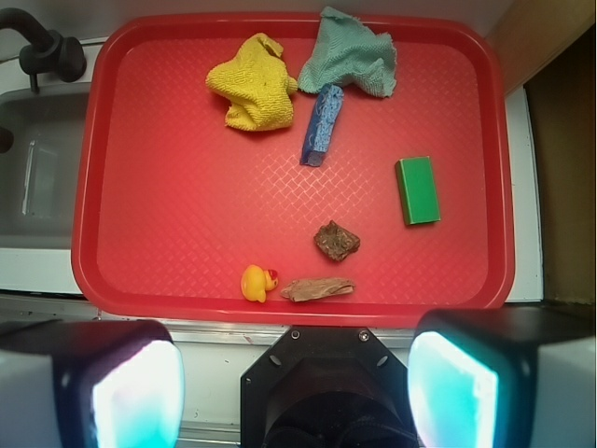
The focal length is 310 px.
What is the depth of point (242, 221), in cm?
28.8
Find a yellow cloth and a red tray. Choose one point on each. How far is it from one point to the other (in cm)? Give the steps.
Yellow cloth: pixel (254, 81), depth ≈ 27.0 cm
Red tray: pixel (187, 233), depth ≈ 28.7 cm
Gap in the image plane ≈ 15.0 cm
Depth gap = 28.7 - 27.0 = 1.7 cm
Straight-line distance = sqrt(gap in the image plane^2 + depth gap^2) = sqrt(15.0^2 + 1.7^2) = 15.1 cm
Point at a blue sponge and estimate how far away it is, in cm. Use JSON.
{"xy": [321, 124], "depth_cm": 27.2}
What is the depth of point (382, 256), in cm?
28.3
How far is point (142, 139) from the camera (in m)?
0.30
